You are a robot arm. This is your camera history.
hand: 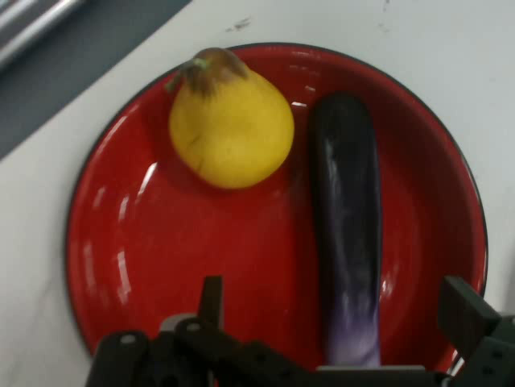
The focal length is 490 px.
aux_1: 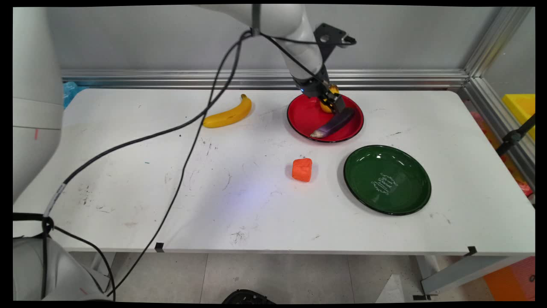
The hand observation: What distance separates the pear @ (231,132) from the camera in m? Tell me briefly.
The camera sees the pear @ (231,132) at a depth of 0.248 m.
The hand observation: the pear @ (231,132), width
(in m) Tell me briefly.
The width across the pear @ (231,132) works out to 0.075 m.
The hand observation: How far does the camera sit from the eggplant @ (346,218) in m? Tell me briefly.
The eggplant @ (346,218) lies at roughly 0.266 m from the camera.
